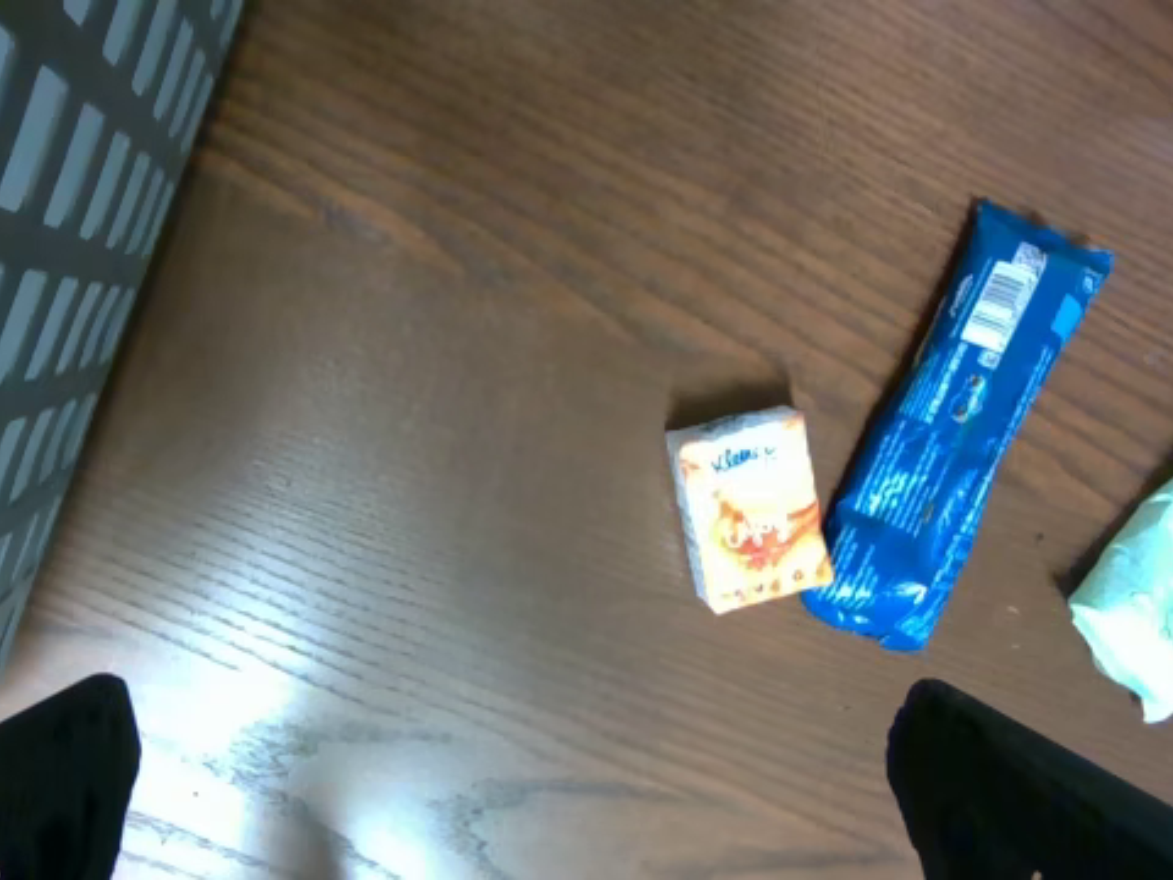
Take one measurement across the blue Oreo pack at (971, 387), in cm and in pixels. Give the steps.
Real size ≈ 18.5 cm
Endpoints: (853, 629), (1049, 230)
Size in pixels = √((1049 − 853)² + (629 − 230)²) = 445 px
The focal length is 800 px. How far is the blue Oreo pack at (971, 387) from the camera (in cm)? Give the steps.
Distance from the camera = focal length × real size ÷ size in pixels = 800 × 18.5 ÷ 445 = 33.3 cm
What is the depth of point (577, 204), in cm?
32.3
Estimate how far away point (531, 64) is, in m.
0.316
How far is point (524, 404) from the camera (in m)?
0.329
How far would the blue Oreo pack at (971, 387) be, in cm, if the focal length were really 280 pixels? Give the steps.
Distance from the camera = focal length × real size ÷ size in pixels = 280 × 18.5 ÷ 445 = 11.6 cm
